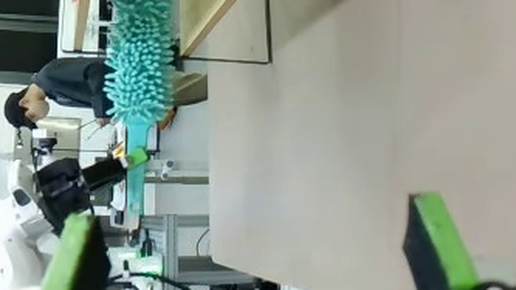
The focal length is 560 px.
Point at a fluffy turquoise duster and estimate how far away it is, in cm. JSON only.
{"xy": [138, 45], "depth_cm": 84.6}
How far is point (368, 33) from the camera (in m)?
0.634
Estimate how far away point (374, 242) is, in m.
0.591
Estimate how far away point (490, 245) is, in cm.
40.9
